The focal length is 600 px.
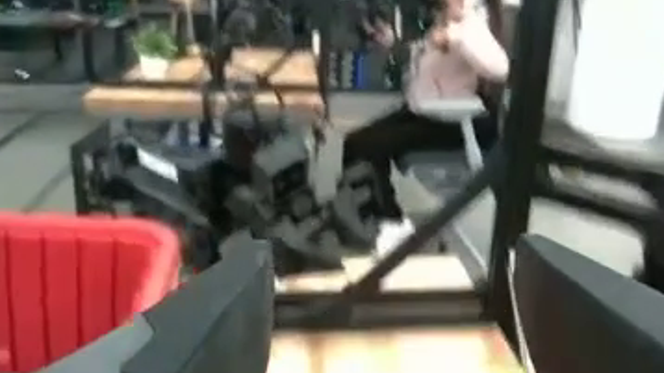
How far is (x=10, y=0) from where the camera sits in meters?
4.526

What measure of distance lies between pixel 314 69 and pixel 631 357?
237.4 centimetres

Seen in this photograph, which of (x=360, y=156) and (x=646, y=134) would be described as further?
(x=646, y=134)

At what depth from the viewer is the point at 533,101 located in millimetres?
698

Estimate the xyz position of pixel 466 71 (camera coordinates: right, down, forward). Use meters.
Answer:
(0.549, -0.469, 2.420)

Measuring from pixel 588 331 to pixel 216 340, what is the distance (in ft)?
0.161

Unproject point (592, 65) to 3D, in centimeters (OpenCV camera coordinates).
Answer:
(209.3, -96.8, 472.3)

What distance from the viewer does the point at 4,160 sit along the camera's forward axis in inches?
139.00

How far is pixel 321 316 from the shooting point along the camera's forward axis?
0.785 meters

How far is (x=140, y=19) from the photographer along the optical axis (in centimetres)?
391.3

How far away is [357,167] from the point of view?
648 millimetres

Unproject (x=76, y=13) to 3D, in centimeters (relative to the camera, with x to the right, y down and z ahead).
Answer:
(-184.4, -125.0, 432.3)

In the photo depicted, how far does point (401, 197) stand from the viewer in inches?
105.56

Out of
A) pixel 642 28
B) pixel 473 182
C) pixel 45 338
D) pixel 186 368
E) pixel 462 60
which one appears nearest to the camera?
pixel 186 368

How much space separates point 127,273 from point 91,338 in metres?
0.082

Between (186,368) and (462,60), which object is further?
(462,60)

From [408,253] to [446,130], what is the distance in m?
1.846

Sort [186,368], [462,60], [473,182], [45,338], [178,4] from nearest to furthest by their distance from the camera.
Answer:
[186,368] < [45,338] < [473,182] < [462,60] < [178,4]

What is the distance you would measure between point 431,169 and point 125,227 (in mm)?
2123

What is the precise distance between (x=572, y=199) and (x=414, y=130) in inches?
66.88

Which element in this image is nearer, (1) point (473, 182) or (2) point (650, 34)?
(1) point (473, 182)

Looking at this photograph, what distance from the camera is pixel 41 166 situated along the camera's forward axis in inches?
137.30

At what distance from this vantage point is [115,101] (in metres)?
1.888
